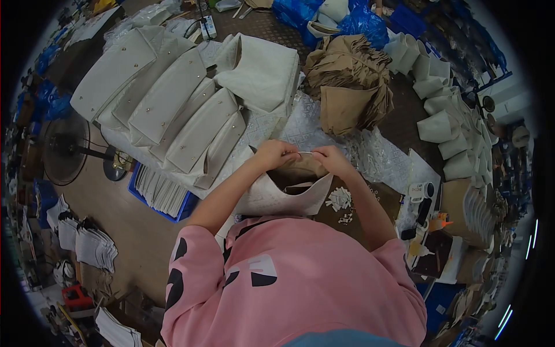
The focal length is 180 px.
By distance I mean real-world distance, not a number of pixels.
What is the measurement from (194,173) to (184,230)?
0.781 feet

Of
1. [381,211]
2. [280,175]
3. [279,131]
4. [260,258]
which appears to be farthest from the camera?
[279,131]

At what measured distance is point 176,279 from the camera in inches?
8.54

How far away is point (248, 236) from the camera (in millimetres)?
424

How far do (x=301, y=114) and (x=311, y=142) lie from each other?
5.27 inches

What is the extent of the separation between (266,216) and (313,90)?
0.551m

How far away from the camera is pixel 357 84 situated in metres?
0.541

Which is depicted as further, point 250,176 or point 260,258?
point 250,176

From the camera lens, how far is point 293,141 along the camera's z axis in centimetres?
68.9

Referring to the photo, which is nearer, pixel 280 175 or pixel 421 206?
pixel 280 175

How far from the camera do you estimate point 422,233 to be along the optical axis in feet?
2.425

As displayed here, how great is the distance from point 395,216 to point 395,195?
0.104m

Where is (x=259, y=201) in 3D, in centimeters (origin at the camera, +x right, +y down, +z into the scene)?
(-3.8, 6.0, 48.3)

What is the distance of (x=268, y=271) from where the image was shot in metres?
0.229

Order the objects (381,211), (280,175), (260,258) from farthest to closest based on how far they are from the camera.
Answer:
(280,175), (381,211), (260,258)

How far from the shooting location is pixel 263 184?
0.449 m

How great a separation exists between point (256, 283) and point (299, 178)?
38.5 centimetres

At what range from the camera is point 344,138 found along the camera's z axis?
69.3 cm

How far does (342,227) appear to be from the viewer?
677 millimetres

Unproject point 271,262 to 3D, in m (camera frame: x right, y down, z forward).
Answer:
(-0.003, 0.122, 0.243)

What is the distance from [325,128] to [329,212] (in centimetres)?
32.7

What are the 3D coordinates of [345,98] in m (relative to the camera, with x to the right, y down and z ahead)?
(0.245, -0.275, 0.527)
